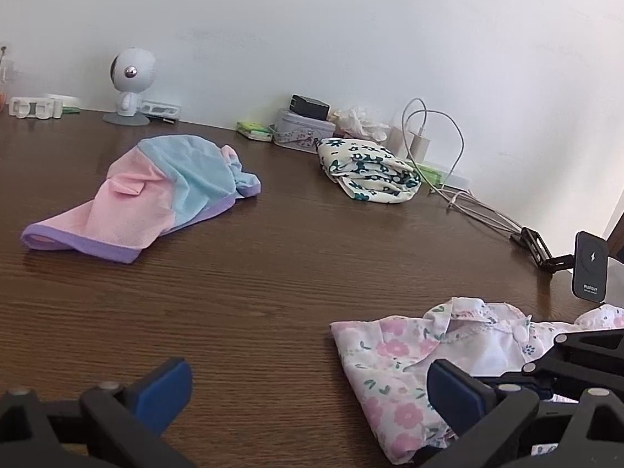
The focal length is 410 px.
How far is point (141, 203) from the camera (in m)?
0.356
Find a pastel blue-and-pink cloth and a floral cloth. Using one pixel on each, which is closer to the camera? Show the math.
Pastel blue-and-pink cloth: at (172, 183), depth ≈ 39.4 cm
Floral cloth: at (361, 168), depth ≈ 60.7 cm
Comparison: 39.4 < 60.7
Closer: pastel blue-and-pink cloth
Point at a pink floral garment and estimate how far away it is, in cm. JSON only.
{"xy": [386, 357], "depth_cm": 24.5}
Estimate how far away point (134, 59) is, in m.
0.564
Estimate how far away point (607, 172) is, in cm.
105.6
